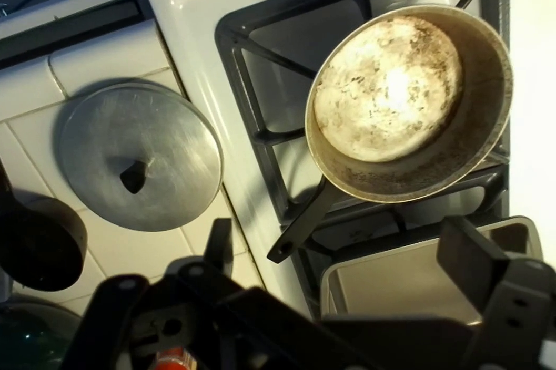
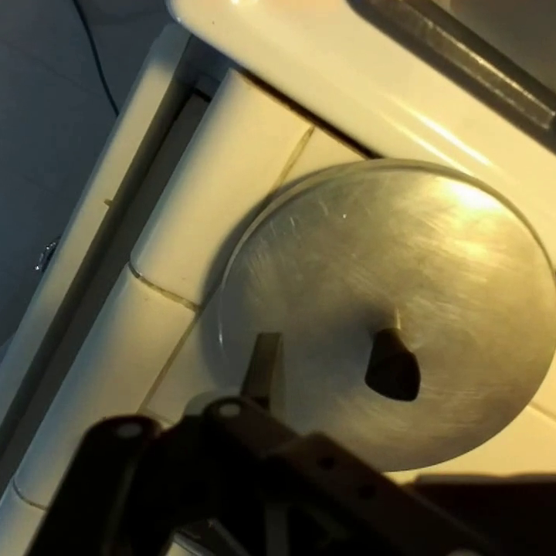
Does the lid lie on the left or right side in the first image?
left
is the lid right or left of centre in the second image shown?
right
